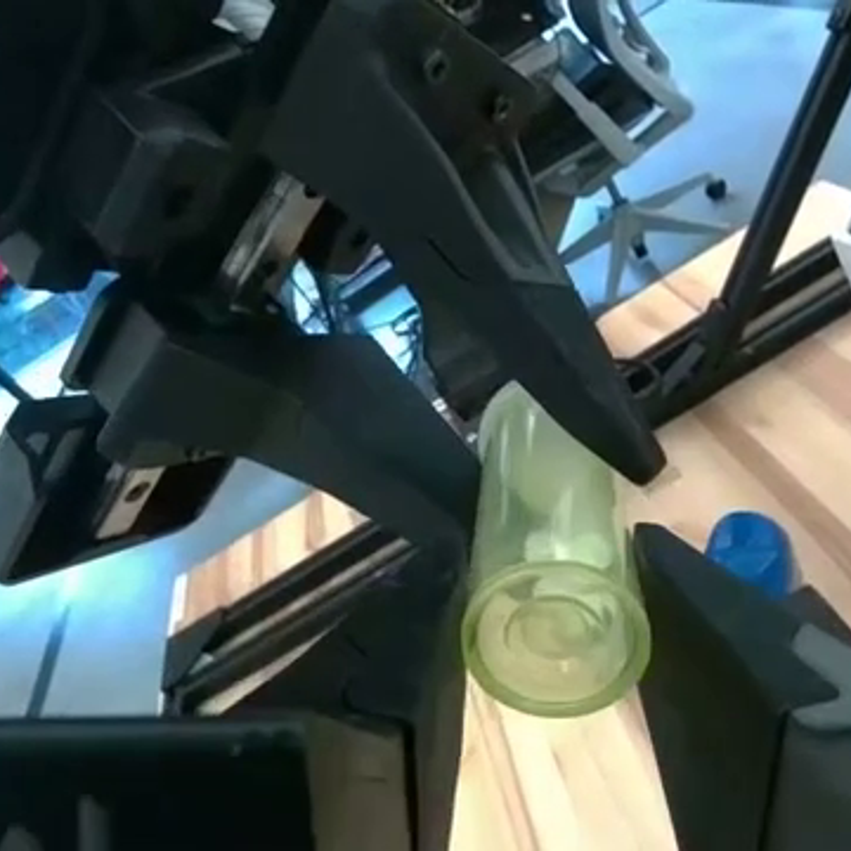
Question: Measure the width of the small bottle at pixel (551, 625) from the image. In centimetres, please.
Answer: The span of the small bottle at pixel (551, 625) from edge to edge is 2.0 cm.

